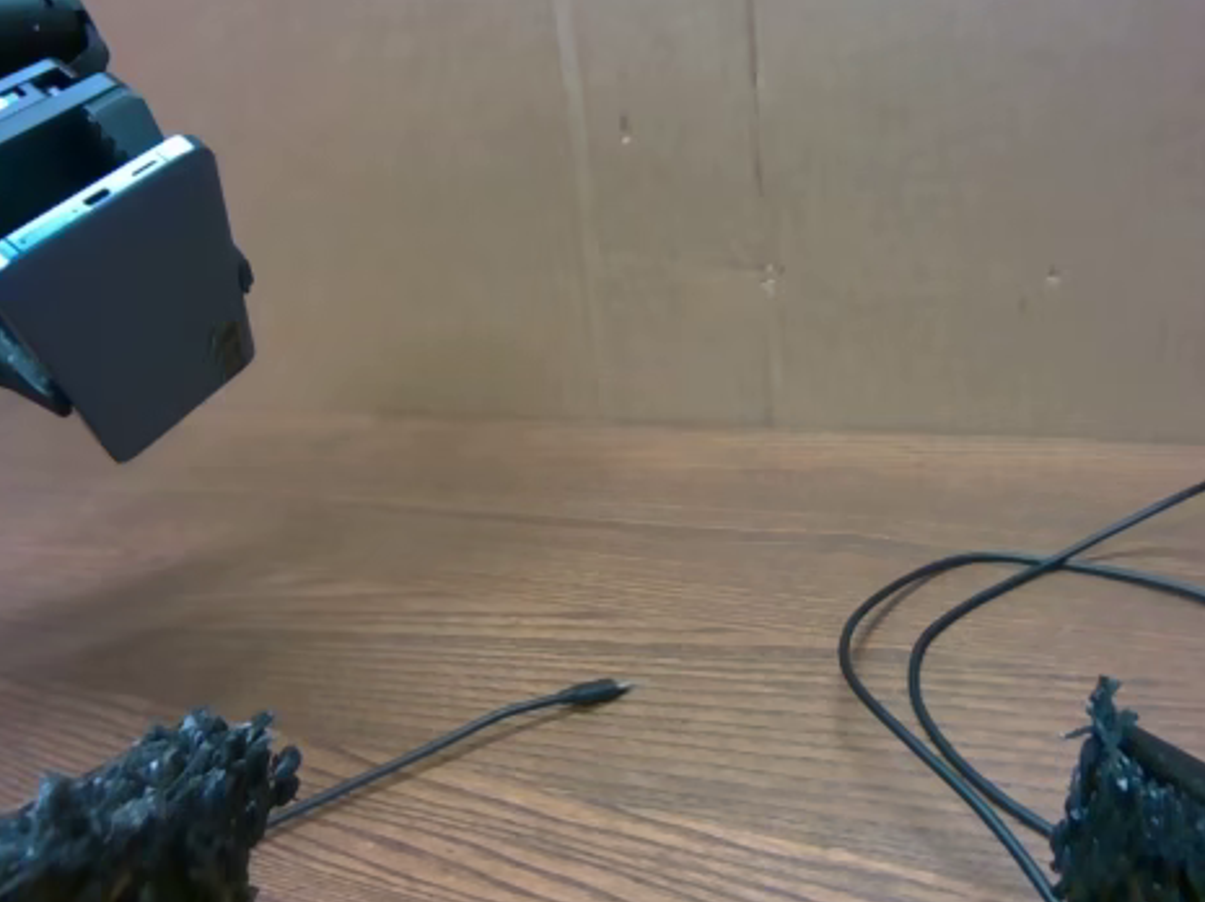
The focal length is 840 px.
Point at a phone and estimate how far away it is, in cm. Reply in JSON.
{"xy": [115, 283], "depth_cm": 26.9}
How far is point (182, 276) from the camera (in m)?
0.295
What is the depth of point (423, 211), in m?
0.695
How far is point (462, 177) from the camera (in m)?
0.671
